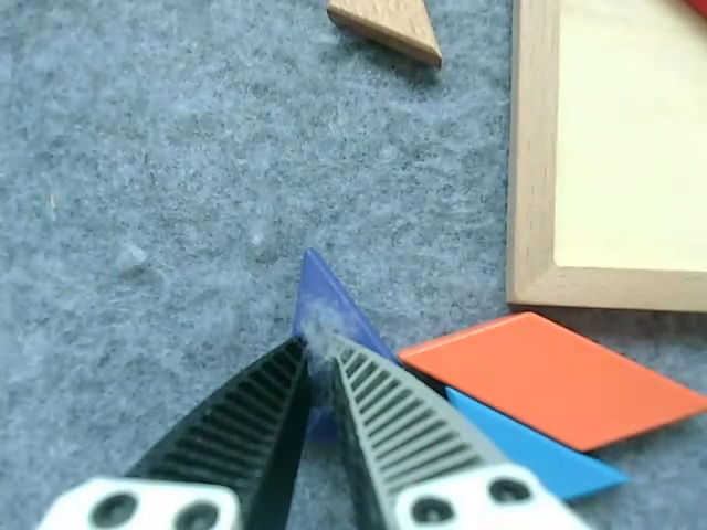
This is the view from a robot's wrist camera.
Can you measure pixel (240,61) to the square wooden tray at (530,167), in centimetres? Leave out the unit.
8.3
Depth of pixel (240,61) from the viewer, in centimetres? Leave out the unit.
13.8
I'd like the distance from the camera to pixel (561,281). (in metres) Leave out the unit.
0.120
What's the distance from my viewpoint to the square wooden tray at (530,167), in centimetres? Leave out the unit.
12.2
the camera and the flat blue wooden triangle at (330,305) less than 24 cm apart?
yes
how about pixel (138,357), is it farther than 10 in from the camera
no
